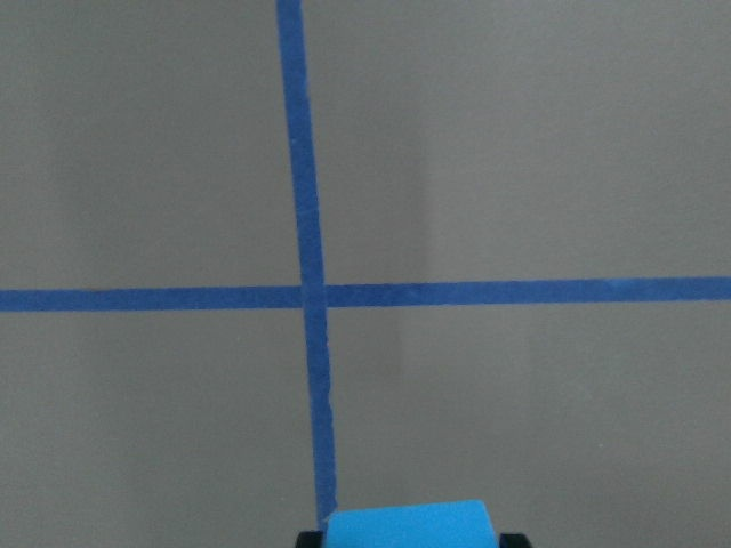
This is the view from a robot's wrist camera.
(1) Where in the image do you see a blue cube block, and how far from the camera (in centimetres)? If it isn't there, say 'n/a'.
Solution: (409, 525), 14.9 centimetres
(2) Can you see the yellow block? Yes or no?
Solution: no
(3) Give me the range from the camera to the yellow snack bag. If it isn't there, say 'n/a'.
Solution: n/a
